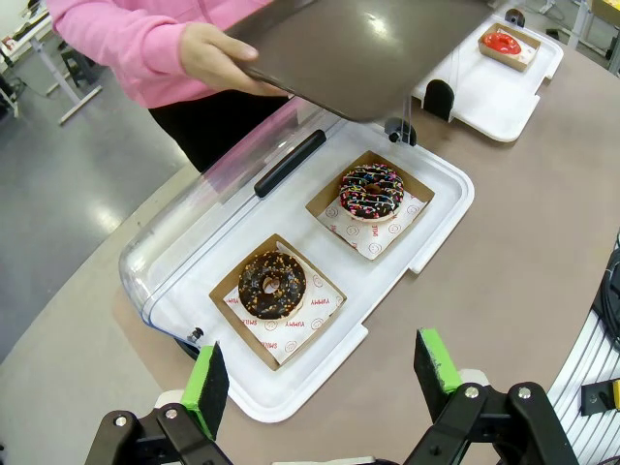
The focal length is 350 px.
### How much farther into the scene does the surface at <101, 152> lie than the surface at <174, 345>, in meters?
The surface at <101, 152> is farther by 1.59 metres.

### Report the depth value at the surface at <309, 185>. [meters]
Around 0.55 metres.

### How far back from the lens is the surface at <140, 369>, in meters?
1.35 metres, roughly.

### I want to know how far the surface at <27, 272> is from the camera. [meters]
Close to 1.69 metres.

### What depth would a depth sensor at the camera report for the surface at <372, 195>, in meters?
It's roughly 0.49 metres from the lens.

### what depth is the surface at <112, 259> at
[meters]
It's about 1.64 metres away.

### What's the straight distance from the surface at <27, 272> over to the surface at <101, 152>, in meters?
Somewhere around 0.95 metres.

